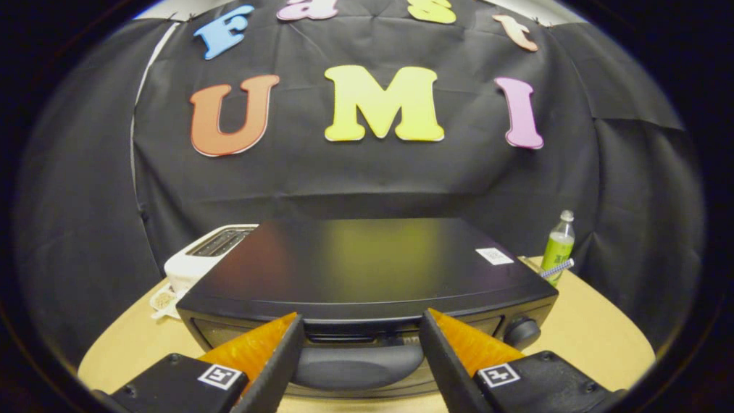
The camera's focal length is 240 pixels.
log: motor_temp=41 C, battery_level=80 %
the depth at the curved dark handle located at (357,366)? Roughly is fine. 4 inches
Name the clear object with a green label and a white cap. A plastic bottle
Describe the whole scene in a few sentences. A wide-angle view shows a black appliance with a dark handle and a knob on a light, rounded table, with two orange-tipped gripper fingers in front of it. A white object sits to the left of the appliance and a bottle with a green label stands to the right. Behind the table, a black cloth backdrop carries large colourful letters.
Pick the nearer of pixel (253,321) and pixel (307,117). Pixel (253,321)
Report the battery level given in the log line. The battery level is 80 %.
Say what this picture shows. A two-fingered gripper with orange fingertips faces a black boxy appliance on a light-coloured table, with colourful letters on a black curtain behind it.
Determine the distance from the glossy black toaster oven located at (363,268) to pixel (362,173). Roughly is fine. 18 inches
